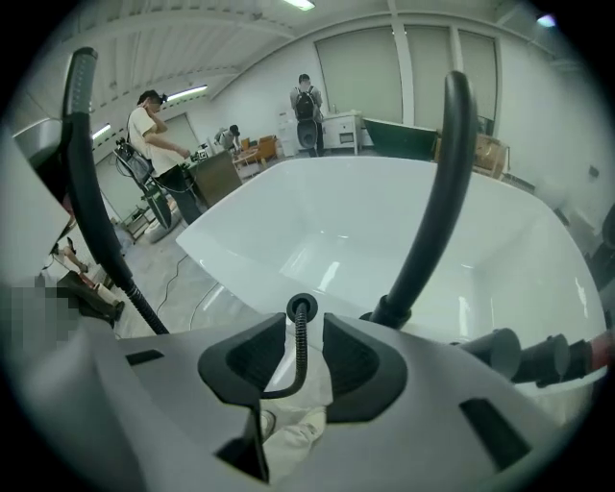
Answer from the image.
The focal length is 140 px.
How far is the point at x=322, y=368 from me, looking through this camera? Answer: 22.2 inches
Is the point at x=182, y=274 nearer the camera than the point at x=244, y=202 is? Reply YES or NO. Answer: NO
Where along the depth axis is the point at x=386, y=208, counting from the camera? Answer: 25.3 inches
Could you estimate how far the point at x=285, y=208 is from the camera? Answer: 33.0 inches
